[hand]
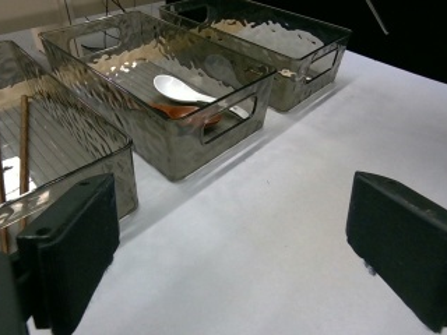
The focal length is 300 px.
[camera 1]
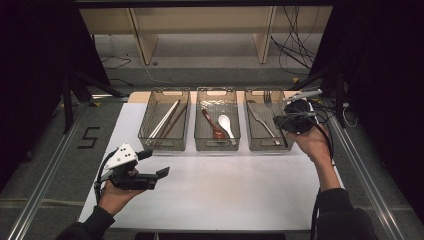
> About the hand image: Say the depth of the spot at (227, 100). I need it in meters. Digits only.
0.287
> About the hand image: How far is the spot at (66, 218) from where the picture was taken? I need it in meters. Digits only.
0.064
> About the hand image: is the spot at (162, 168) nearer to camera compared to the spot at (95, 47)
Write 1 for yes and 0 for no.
1
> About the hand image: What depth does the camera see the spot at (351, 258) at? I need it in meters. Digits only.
0.258
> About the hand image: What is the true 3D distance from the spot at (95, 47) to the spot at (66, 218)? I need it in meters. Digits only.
0.442
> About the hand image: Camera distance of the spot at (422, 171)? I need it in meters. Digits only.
0.350
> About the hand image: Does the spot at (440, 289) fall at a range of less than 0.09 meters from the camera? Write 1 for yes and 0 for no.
1
